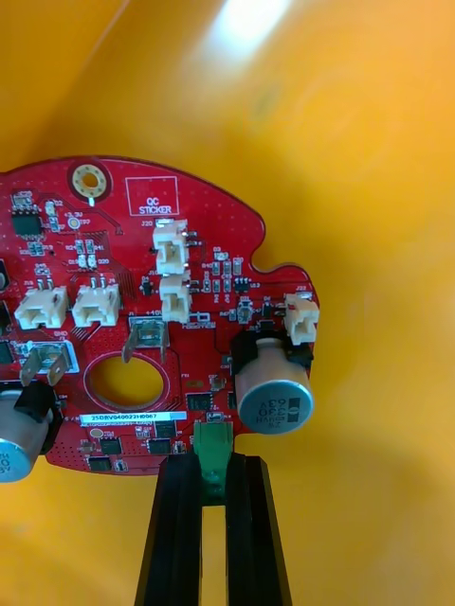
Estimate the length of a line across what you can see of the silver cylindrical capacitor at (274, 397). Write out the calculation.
True size ~ 2.1 cm
Endpoints: (269, 338), (277, 433)
Apparent size = sqrt((277 - 269)**2 + (433 - 338)**2) = 95 px
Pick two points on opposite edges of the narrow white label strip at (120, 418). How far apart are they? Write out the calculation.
True size ~ 2.9 cm
Endpoints: (80, 420), (186, 417)
Apparent size = sqrt((186 - 80)**2 + (420 - 417)**2) = 106 px
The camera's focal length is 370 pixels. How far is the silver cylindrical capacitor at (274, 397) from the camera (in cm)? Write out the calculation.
Depth = focal length * true size / apparent size = 370 * 2.1 / 95 = 8.2 cm
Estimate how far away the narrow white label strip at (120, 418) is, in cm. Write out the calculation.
Depth = focal length * true size / apparent size = 370 * 2.9 / 106 = 10.1 cm
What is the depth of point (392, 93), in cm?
7.4
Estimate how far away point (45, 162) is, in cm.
7.0
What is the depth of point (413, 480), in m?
0.113
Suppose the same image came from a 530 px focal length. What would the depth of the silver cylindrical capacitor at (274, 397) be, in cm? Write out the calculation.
Depth = focal length * true size / apparent size = 530 * 2.1 / 95 = 11.7 cm
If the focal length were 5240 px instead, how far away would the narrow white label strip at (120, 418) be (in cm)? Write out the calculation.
Depth = focal length * true size / apparent size = 5240 * 2.9 / 106 = 143.4 cm
